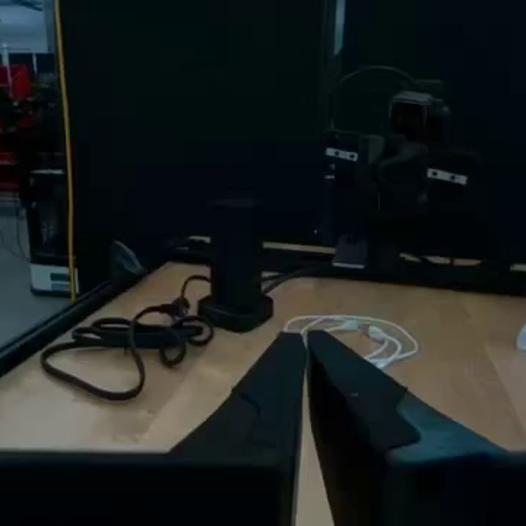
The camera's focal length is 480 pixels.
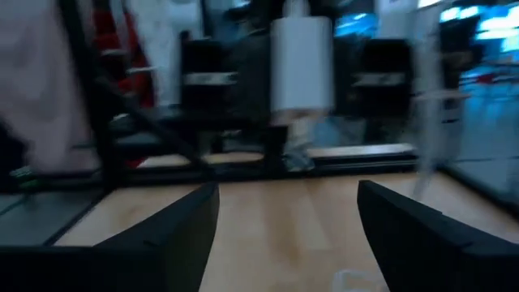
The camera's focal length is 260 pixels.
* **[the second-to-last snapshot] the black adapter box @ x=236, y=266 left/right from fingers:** Left: 36 millimetres
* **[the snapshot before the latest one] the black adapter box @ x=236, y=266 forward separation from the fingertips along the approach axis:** 426 millimetres
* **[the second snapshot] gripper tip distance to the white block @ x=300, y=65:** 71 millimetres
